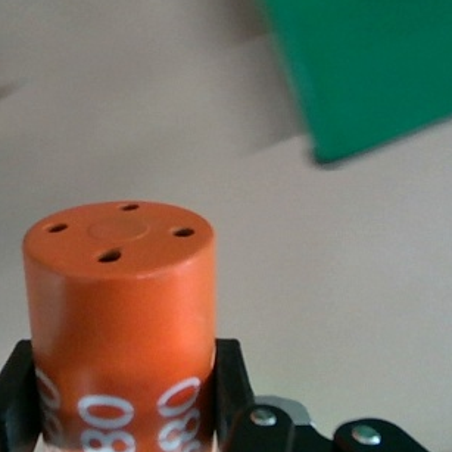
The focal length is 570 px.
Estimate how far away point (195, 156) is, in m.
0.357
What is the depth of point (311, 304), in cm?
43.7
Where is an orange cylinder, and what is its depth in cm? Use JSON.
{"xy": [119, 273], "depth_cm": 11.2}
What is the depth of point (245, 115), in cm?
34.7
